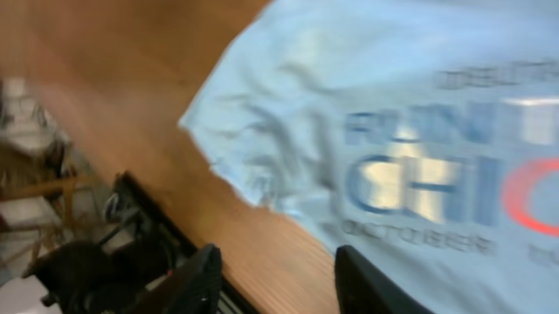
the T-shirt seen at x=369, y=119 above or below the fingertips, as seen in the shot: Above.
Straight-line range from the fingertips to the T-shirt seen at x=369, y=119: 0.198 m.
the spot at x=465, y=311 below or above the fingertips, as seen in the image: Below.
